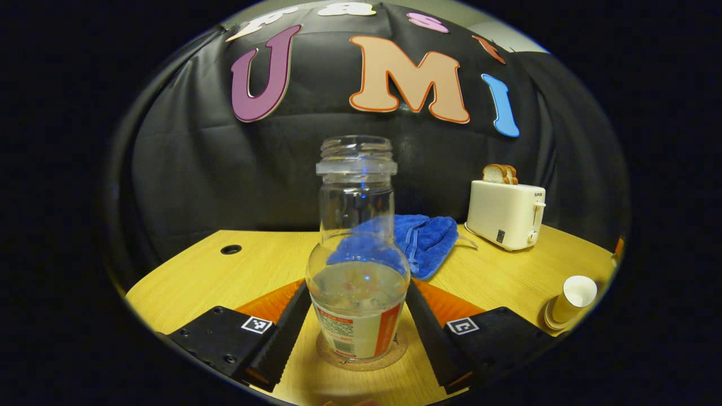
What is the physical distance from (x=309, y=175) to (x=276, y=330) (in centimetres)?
37.1

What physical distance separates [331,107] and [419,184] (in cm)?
29.1

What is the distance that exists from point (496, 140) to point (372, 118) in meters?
0.397

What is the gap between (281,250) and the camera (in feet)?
1.164

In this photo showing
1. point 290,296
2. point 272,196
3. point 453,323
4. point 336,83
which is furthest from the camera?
point 272,196

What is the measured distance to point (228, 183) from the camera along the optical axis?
0.370 metres

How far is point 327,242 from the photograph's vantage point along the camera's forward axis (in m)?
0.089

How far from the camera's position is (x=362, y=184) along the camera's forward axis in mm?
77

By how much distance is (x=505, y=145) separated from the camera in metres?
0.411

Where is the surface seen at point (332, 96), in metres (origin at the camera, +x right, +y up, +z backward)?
(-0.062, 0.281, -0.329)

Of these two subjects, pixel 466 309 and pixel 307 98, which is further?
pixel 307 98

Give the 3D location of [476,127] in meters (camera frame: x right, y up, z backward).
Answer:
(0.328, 0.257, -0.387)

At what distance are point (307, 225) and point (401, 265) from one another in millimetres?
387

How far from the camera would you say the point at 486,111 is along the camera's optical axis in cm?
37.4

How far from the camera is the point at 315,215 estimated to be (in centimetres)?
43.8

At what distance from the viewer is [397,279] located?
0.089 metres

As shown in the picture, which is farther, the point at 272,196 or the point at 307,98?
the point at 272,196

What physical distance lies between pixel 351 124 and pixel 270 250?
360 mm

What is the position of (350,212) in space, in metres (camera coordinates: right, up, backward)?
(-0.004, -0.003, -0.080)

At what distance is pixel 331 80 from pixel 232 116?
0.269 metres

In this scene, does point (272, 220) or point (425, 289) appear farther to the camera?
point (272, 220)

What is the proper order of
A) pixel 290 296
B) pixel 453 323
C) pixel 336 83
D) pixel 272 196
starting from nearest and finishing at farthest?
pixel 453 323 < pixel 290 296 < pixel 336 83 < pixel 272 196

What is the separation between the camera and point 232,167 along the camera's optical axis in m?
0.360
